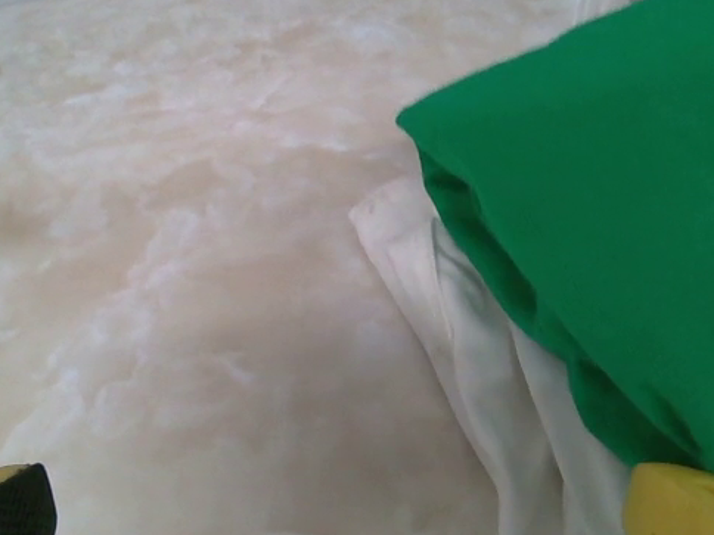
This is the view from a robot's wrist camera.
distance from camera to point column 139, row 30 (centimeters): 35.5
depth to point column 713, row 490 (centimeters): 8.1
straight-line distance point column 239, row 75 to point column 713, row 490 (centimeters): 29.4
